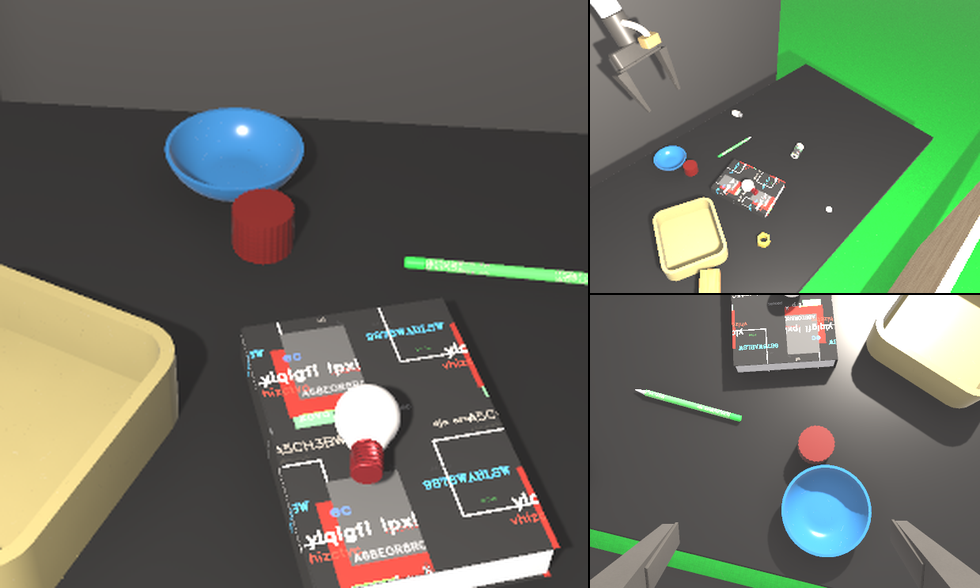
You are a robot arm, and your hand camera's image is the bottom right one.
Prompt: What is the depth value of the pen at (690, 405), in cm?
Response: Roughly 40 centimeters from the viewpoint.

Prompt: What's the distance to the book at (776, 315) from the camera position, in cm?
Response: Approximately 40 centimeters.

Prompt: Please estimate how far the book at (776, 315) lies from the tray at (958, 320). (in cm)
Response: ~24 centimeters

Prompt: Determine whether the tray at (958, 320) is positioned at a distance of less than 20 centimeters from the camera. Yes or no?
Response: no

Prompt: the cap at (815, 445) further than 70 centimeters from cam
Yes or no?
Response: no

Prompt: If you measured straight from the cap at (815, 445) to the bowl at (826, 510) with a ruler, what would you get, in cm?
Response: Around 8 centimeters, point to point.

